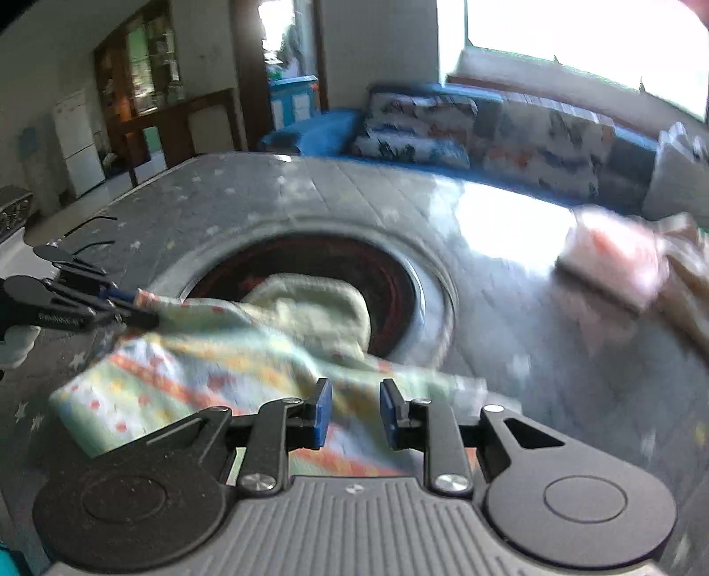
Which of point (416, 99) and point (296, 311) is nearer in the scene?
point (296, 311)

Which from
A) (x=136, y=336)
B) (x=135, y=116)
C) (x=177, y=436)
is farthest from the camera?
(x=135, y=116)

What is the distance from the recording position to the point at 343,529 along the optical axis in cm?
4.3

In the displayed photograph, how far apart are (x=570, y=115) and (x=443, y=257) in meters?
1.515

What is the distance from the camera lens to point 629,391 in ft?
0.625

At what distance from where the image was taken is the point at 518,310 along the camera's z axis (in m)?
0.268

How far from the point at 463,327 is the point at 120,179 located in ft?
14.987

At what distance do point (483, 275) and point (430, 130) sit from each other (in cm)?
151.3

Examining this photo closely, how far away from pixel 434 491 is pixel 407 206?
1.339 ft

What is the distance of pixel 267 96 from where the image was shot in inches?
92.54

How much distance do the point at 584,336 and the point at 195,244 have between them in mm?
440

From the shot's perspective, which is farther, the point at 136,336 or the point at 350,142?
the point at 350,142

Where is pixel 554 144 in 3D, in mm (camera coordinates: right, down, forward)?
(963, -790, 1234)

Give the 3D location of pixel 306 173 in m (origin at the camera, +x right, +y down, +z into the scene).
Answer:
(-0.082, -0.231, 0.532)

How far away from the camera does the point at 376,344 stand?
0.254m

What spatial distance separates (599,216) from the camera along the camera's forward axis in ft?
0.902

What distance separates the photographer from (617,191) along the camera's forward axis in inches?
46.47

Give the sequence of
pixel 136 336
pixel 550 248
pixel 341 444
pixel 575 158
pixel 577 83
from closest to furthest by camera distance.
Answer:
pixel 341 444, pixel 136 336, pixel 550 248, pixel 575 158, pixel 577 83

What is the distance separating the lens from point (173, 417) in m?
0.185

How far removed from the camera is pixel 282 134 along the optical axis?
1.350m

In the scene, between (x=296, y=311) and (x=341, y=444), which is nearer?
(x=341, y=444)

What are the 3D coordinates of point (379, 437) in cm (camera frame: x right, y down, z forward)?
(1.4, 7.3, 17.7)

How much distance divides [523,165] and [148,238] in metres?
1.580
